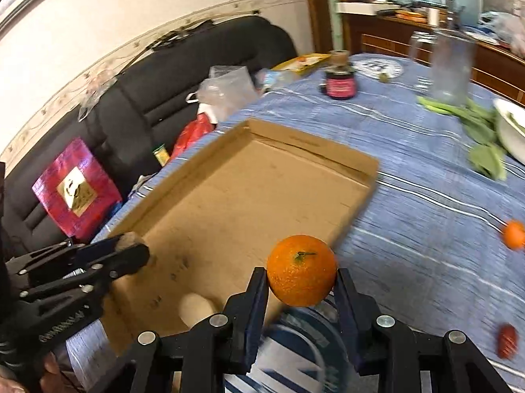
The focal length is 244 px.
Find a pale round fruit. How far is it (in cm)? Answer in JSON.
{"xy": [195, 308], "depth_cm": 17.5}
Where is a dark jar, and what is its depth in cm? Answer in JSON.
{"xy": [341, 82], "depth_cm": 37.7}
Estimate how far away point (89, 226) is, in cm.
68.4
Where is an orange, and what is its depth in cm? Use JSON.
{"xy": [301, 270], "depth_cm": 10.6}
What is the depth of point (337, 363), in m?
0.159
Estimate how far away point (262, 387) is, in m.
0.152
